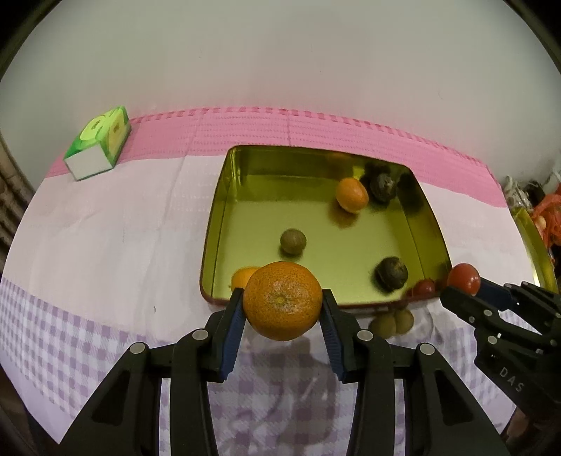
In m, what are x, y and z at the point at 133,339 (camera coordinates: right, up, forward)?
(-0.140, -0.097, 0.153)

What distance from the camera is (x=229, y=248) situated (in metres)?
0.21

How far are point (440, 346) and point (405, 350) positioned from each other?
18.0 centimetres

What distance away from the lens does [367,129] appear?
36.7cm

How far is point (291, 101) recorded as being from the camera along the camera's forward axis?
35.7 cm

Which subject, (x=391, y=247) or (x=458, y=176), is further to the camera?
(x=458, y=176)

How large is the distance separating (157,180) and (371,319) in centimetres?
30.9

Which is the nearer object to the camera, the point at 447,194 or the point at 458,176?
the point at 447,194

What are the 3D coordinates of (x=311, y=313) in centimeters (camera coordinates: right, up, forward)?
(1.4, -3.6, 9.9)

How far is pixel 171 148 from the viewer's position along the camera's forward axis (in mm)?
294

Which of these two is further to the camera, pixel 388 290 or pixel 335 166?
pixel 335 166

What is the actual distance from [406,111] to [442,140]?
0.14 metres

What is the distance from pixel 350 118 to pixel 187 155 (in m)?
0.32

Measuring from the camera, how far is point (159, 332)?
0.16m

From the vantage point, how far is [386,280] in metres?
0.20

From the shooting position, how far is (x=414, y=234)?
24.0cm

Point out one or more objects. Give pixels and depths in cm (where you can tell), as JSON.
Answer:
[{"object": "tabletop", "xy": [105, 245], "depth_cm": 19.9}, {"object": "gold tray", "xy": [217, 224]}]

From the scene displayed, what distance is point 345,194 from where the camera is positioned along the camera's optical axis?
0.23 meters
